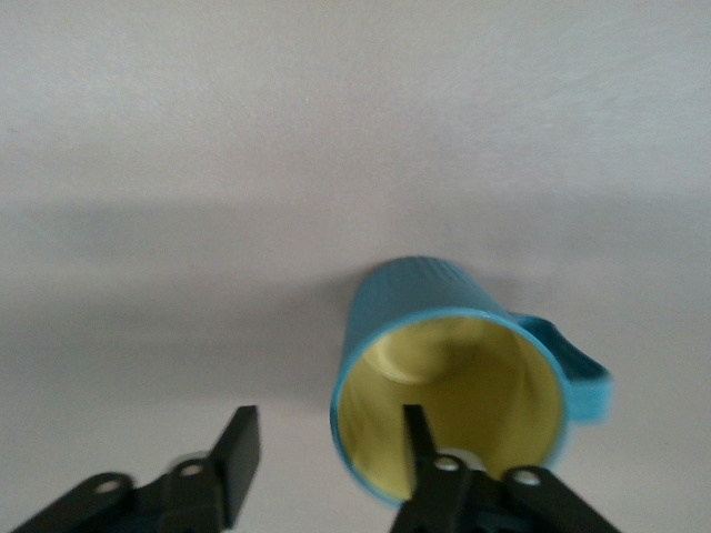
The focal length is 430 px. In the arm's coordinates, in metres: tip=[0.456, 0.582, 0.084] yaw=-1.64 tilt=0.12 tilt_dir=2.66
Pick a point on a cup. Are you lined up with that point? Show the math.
Cup: pixel (449, 378)
Spot straight below the gripper: (330, 424)
Gap right in the picture ~ 0.060 m
Gap up in the picture ~ -0.023 m (as if seen from straight overhead; perspective puts the point's pixel above the landing spot)
Picture right, in the arm's axes = (cos(yaw), sin(yaw)) = (cos(-1.64), sin(-1.64)) = (-0.069, -0.998)
Picture up, in the arm's axes = (-sin(yaw), cos(yaw)) = (0.998, -0.069)
Move = gap right * picture right + gap up * picture up = 0.060 * (-0.069, -0.998) + (-0.023) * (0.998, -0.069) = (-0.027, -0.058) m
Target = tip + move = (0.456, 0.582) + (-0.027, -0.058) = (0.429, 0.524) m
Distance to move = sqrt((-0.027)**2 + (-0.058)**2) = 0.064 m
Lined up (within 0.02 m)? 0.064 >= 0.02, so no
